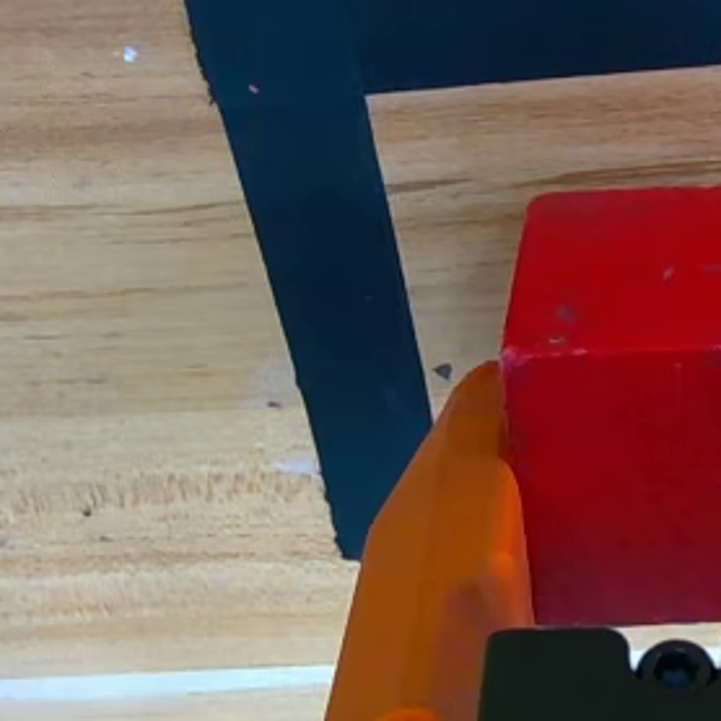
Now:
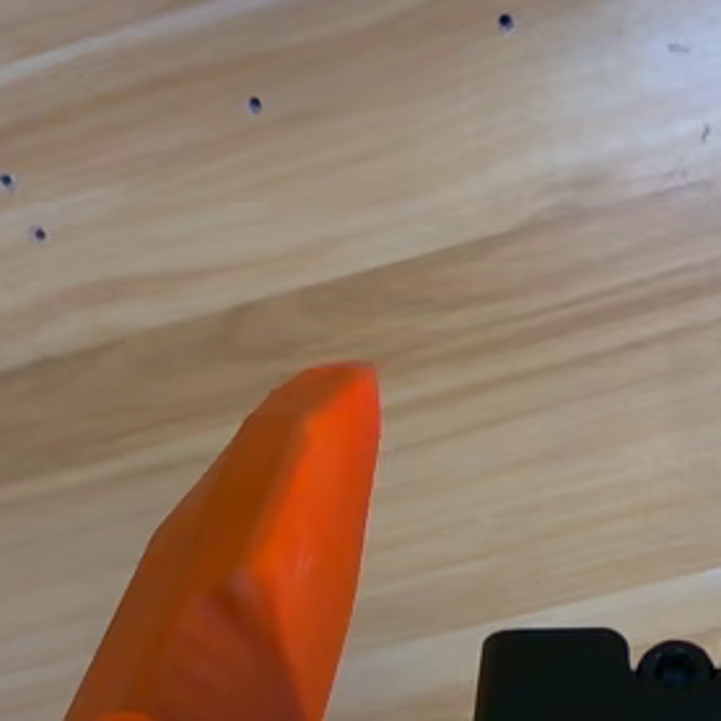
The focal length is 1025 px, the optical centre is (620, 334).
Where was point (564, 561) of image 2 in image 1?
out of view
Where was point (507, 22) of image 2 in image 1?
out of view
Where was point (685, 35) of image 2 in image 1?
out of view
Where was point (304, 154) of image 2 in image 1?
out of view
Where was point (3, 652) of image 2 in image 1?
out of view
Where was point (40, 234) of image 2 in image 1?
out of view
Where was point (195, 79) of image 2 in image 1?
out of view
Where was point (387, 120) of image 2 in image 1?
out of view
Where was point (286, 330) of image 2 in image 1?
out of view
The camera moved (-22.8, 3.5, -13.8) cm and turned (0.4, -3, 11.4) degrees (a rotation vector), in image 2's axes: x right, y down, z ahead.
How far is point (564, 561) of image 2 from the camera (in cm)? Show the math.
Same point in image 1: out of view, so can't triangulate
Estimated depth: about 34.2 cm
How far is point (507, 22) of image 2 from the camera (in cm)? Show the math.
Same point in image 1: out of view, so can't triangulate
Estimated depth: about 25.1 cm
